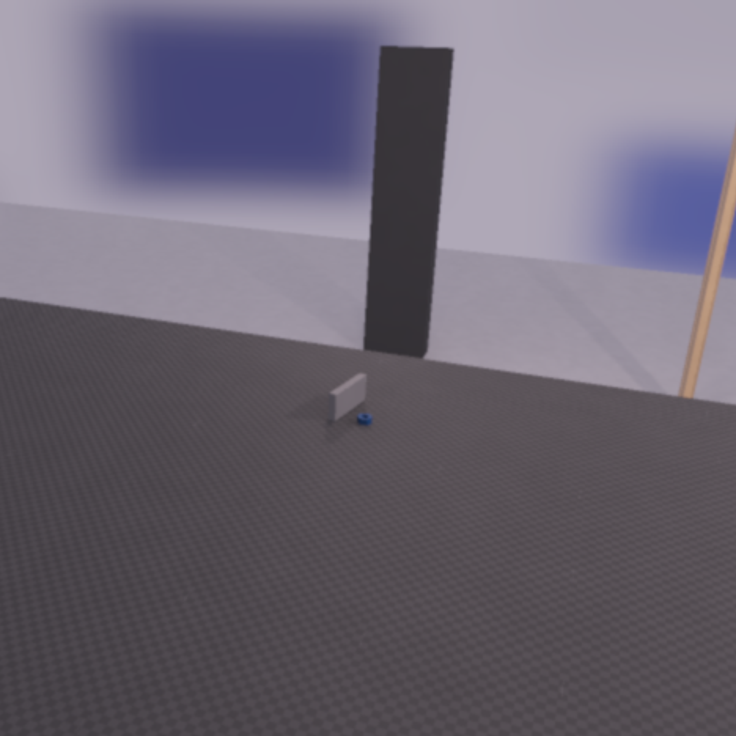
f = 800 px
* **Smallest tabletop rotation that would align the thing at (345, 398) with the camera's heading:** 25 deg
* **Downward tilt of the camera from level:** 21 deg
